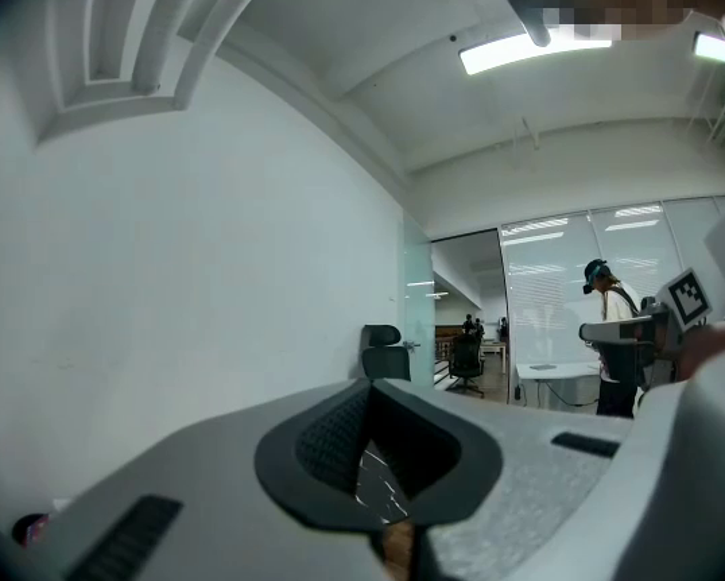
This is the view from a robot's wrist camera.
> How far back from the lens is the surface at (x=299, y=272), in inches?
42.8 inches.
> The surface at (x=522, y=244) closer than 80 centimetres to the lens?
No.
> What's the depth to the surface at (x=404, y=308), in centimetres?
197.2 centimetres.
